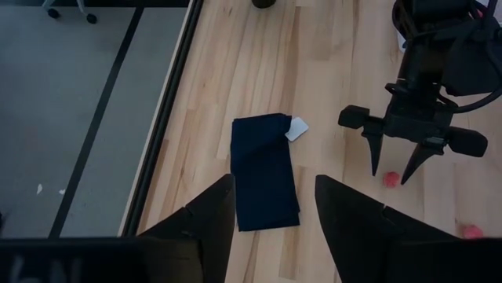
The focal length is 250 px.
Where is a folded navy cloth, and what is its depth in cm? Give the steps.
Location: (265, 170)
Edge pixels: (258, 116), (268, 228)
Size in the image = √((268 − 258)² + (228 − 116)²) = 112 px
Physical size ≈ 21.5 cm
Distance from the camera = focal length × physical size / size in the image = 250 × 21.5 / 112 = 48.0 cm
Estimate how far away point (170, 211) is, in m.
0.51
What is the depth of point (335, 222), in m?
0.09
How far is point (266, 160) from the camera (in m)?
0.49
